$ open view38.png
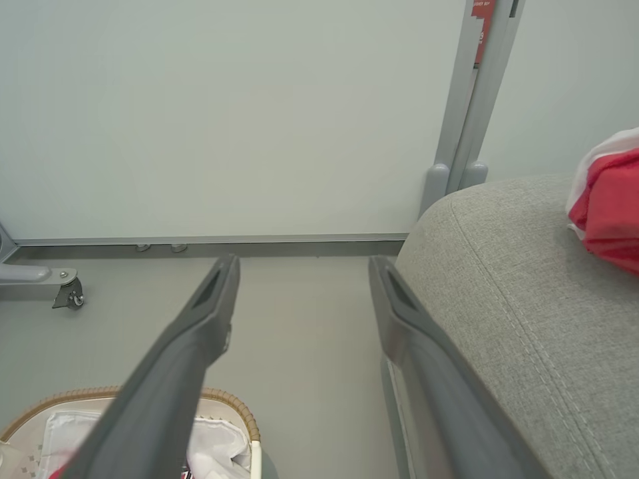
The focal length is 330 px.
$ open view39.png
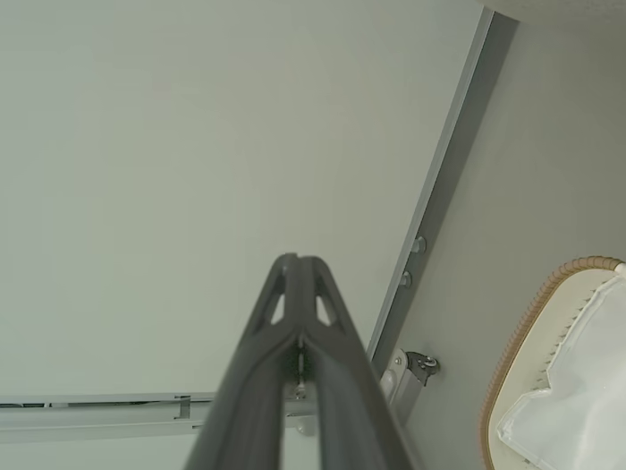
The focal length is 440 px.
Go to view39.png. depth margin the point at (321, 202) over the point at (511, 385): 28.5 centimetres
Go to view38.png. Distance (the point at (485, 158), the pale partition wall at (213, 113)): 49.0 centimetres
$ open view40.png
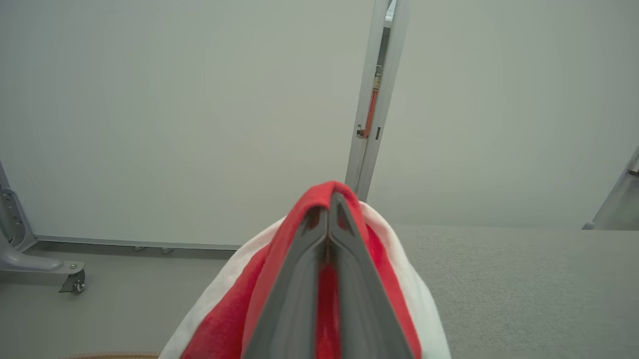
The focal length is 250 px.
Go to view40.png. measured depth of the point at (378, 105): 65.7 centimetres
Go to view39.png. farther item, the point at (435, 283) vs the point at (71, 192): the point at (435, 283)
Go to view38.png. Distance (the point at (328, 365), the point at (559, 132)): 56.3 centimetres
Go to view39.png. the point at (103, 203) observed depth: 69.0 centimetres
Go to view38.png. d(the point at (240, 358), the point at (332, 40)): 53.4 centimetres
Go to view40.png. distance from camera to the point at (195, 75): 57.4 centimetres
